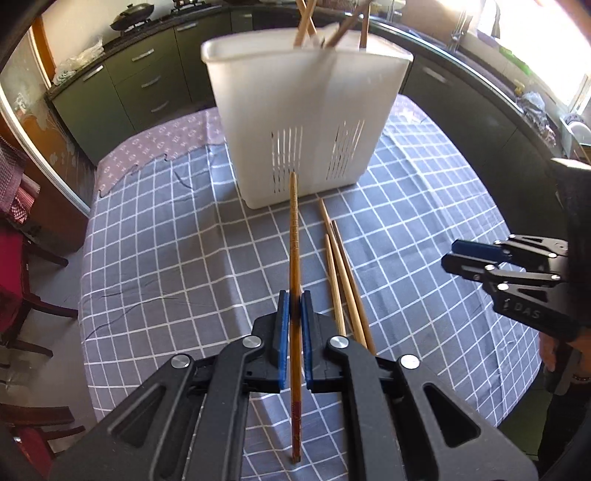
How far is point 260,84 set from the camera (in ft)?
0.35

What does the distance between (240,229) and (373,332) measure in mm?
159

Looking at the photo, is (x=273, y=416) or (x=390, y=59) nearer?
(x=390, y=59)

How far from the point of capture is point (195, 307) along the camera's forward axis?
18.6cm

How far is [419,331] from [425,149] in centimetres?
26.8

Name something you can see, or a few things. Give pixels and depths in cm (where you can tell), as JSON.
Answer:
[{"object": "white bin", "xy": [306, 122], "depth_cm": 14.5}, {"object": "dark chopstick", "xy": [294, 236]}, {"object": "checked table", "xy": [166, 241], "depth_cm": 21.2}]

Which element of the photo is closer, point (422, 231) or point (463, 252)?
point (463, 252)

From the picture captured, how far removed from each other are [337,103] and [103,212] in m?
0.31

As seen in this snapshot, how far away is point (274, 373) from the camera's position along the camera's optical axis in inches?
2.63

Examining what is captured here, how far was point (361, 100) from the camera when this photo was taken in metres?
0.14

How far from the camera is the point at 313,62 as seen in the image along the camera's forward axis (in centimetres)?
10.0

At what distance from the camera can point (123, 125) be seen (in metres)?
1.08

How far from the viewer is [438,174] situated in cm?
26.8

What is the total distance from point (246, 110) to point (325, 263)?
14.5 cm

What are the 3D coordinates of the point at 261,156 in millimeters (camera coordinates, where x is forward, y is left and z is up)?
(163, 24, 65)

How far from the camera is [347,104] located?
0.14 metres

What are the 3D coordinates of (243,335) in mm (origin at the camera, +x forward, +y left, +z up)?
(178, 42, -78)

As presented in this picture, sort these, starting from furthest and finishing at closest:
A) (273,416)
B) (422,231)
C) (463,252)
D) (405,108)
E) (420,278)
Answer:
(405,108)
(422,231)
(420,278)
(463,252)
(273,416)
